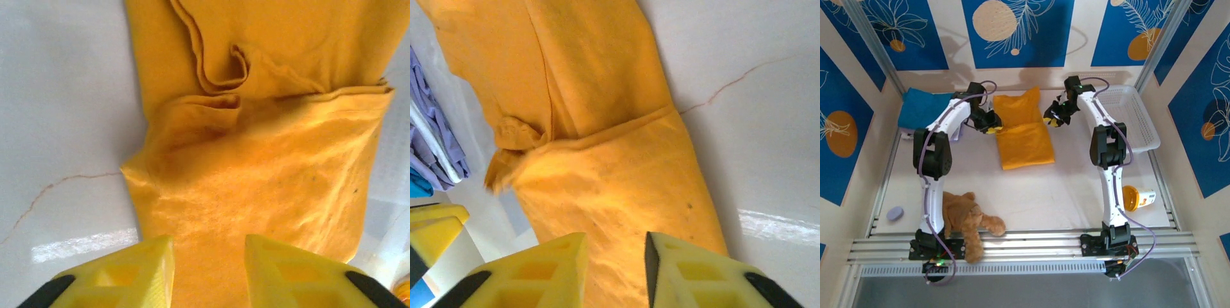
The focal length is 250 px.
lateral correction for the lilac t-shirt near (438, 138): Left
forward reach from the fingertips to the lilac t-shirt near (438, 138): 10.7 inches
